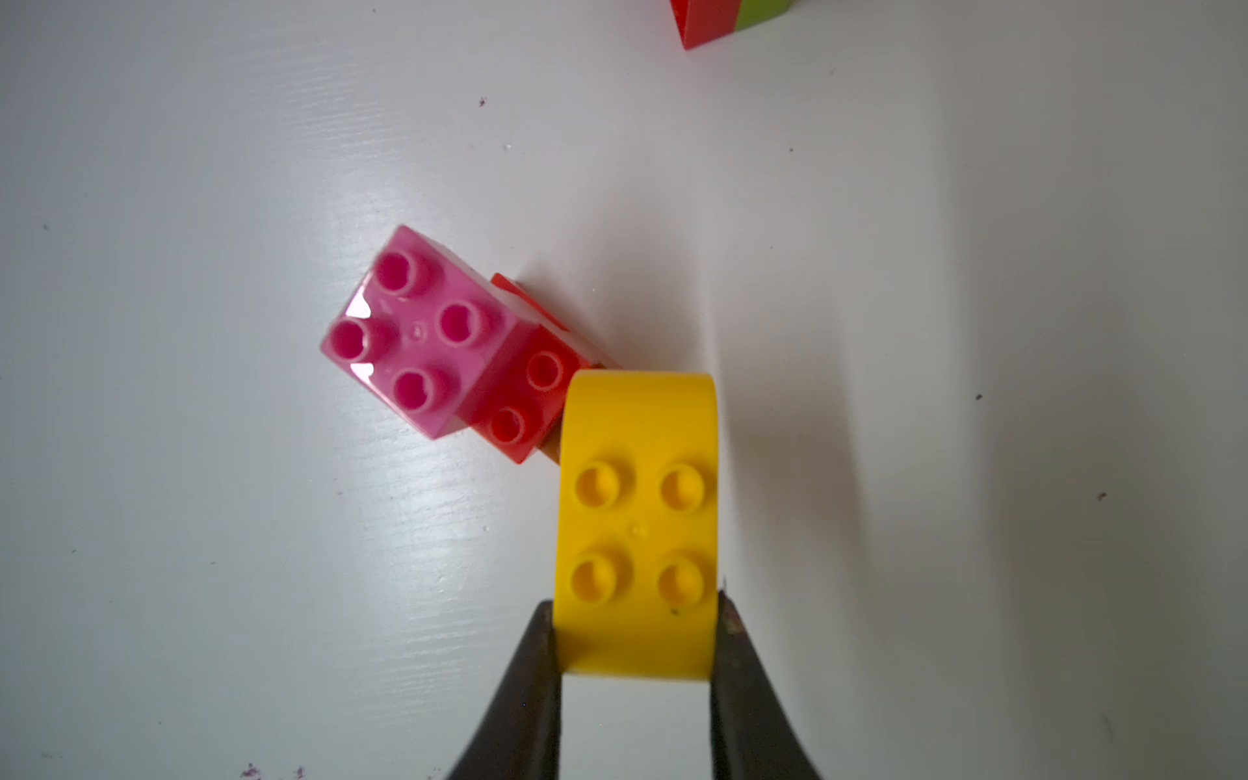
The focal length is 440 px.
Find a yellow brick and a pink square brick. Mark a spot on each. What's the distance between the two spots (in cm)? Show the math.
Yellow brick: pixel (639, 507), depth ≈ 8.7 cm
Pink square brick: pixel (422, 337), depth ≈ 10.5 cm
Difference in the image plane ≈ 6.1 cm
Depth difference = 10.5 − 8.7 = 1.8 cm
Total distance = √(difference in the image plane² + depth difference²) = √(6.1² + 1.8²) = 6.4 cm
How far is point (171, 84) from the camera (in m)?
0.16
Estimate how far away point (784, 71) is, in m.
0.16
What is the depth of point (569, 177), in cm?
16.0
